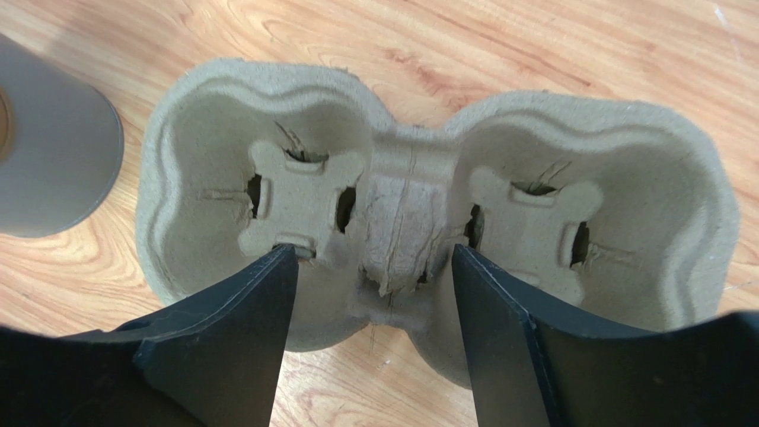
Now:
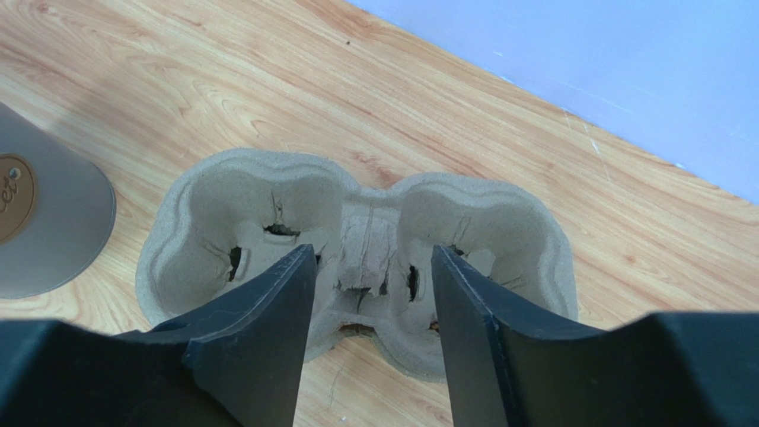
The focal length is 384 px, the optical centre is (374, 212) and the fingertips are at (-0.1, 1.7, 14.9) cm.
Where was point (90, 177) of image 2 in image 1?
[89, 103]
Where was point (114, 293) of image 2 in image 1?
[131, 229]
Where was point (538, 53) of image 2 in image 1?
out of view
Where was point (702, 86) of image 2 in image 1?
out of view
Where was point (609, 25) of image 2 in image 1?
out of view
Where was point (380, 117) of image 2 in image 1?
[420, 3]
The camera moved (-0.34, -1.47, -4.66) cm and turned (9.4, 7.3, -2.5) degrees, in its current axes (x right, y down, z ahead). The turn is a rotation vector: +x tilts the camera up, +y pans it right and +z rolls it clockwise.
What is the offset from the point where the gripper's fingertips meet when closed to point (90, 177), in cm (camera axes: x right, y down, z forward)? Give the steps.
In image 1: (89, 103)
Lens distortion: small
Without the rotation = (89, 103) rotated by (-9.4, -7.3, 2.5) degrees = (22, 146)
Disparity in x = 22 − 90 = -68 px
Pixels from centre = 22 − 374 = -352 px
Depth = (focal length × move right − pixels from centre × move ahead) / disparity = (384 × (-0.34) − (-352) × (-4.66)) / (-68) = (-130.56 − 1640.32) / (-68) = -1770.88 / (-68) = 26.0 cm
Right of the camera ≈ -19.5 cm
Down from the camera ≈ -2.4 cm
From the fingertips = (right, down, depth) − fingertips = (-19.5, -2.4, 26.0) − (-0.1, 1.7, 14.9) = (-19.4, -4.1, 11.1) cm
Would closing now pinch that exact spot? no
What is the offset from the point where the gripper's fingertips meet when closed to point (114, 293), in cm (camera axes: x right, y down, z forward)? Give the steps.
In image 1: (131, 229)
Lens distortion: small
Without the rotation = (131, 229) rotated by (-9.4, -7.3, 2.5) degrees = (48, 285)
Disparity in x = 48 − 114 = -66 px
Pixels from centre = 48 − 374 = -326 px
Depth = (focal length × move right − pixels from centre × move ahead) / disparity = (384 × (-0.34) − (-326) × (-4.66)) / (-66) = (-130.56 − 1519.16) / (-66) = -1649.72 / (-66) = 25.0 cm
Right of the camera ≈ -17.1 cm
Down from the camera ≈ 5.4 cm
From the fingertips = (right, down, depth) − fingertips = (-17.1, 5.4, 25.0) − (-0.1, 1.7, 14.9) = (-17.0, 3.7, 10.1) cm
Would closing now pinch that exact spot? no
